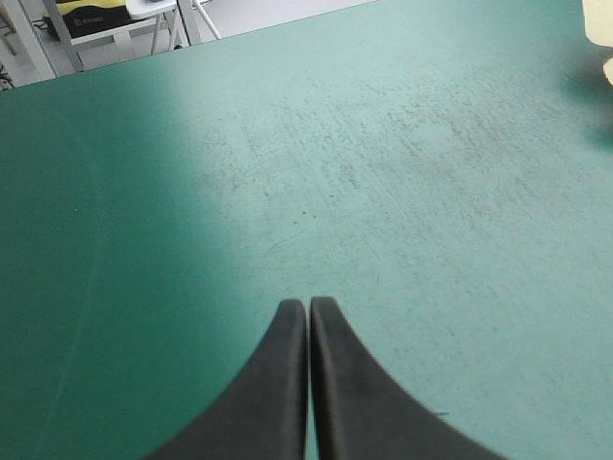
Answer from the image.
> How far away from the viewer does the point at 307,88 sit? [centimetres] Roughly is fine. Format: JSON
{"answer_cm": 56}
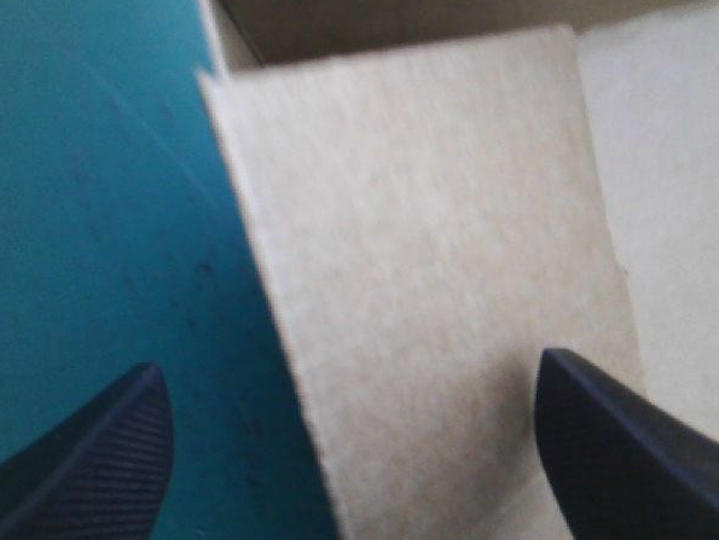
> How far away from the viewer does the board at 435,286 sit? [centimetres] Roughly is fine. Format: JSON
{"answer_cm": 11}
